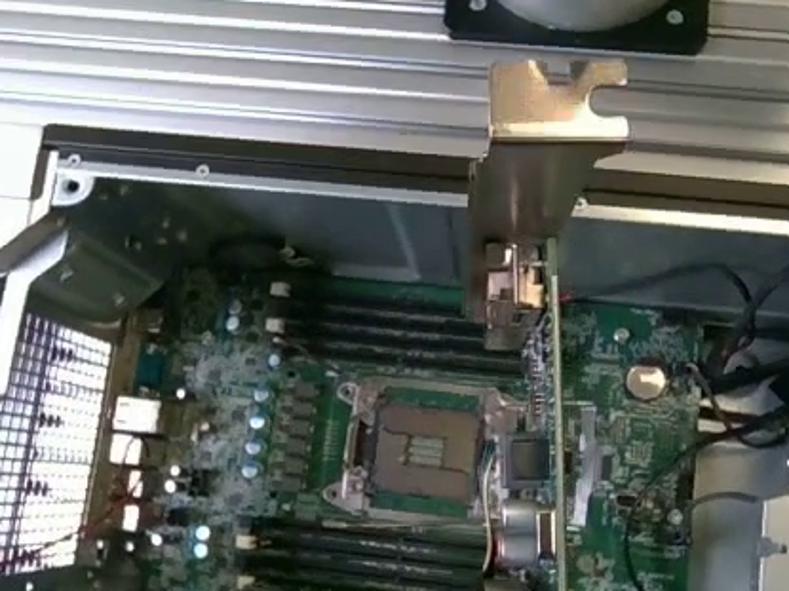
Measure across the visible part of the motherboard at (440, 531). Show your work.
Real span ≈ 26.1 cm
Edge pixels: (130, 531), (620, 531)
Span in the image = 620 − 130 = 490 px
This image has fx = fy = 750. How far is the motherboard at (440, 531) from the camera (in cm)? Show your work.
Distance from the camera = focal length × real span ÷ span in the image = 750 × 26.1 ÷ 490 = 39.9 cm
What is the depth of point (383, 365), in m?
0.412
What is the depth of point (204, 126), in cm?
46.3
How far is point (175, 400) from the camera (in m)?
0.408
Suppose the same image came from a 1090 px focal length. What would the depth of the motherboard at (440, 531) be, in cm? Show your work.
Distance from the camera = focal length × real span ÷ span in the image = 1090 × 26.1 ÷ 490 = 58.1 cm
